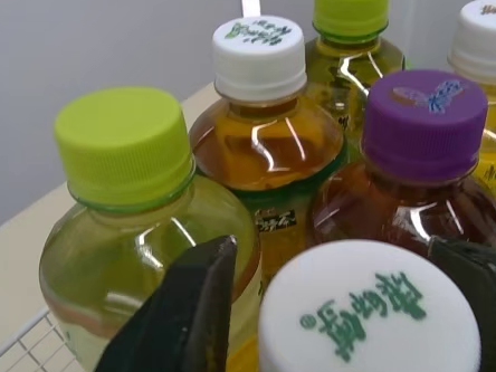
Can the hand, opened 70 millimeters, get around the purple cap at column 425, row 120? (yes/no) Yes
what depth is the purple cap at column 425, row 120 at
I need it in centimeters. 10.6 centimeters from the camera.
